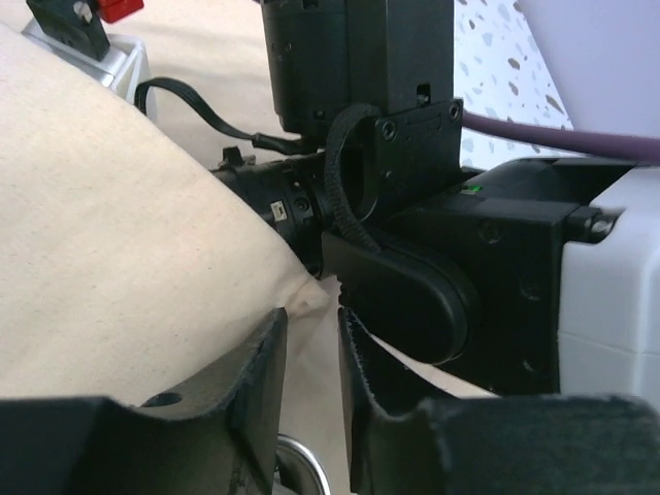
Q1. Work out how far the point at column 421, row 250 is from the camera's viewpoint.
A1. About 4.5in from the camera.

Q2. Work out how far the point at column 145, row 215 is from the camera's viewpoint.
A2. About 4.8in from the camera.

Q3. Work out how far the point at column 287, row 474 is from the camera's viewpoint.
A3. About 6.9in from the camera.

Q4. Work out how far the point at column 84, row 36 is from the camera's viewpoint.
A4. About 5.8in from the camera.

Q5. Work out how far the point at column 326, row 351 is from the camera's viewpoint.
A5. About 9.0in from the camera.

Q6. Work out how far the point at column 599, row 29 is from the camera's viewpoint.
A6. About 17.2in from the camera.

